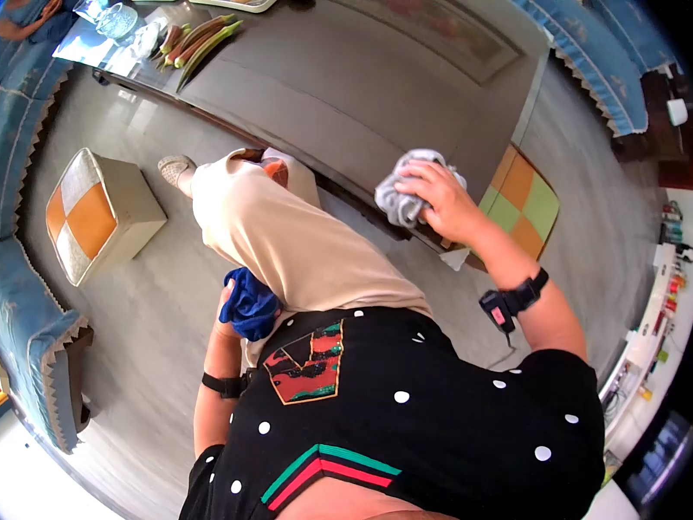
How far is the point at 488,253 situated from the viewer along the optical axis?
332 millimetres

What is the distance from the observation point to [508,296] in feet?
1.089

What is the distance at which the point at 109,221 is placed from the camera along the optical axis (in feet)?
1.681

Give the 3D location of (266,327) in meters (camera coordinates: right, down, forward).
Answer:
(-0.123, 0.105, 0.392)

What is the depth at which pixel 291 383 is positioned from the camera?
24.5 cm

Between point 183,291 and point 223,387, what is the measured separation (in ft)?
2.225

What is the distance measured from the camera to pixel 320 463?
0.153 m

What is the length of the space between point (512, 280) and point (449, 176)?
0.572 feet

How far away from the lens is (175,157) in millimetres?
604

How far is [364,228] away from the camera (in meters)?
0.896

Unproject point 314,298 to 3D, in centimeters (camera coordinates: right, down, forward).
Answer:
(-4.7, 5.6, 38.6)

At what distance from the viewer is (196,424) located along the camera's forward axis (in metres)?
0.316

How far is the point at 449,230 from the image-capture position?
353 millimetres

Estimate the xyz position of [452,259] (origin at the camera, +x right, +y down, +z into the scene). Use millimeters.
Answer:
(188, -2, 447)
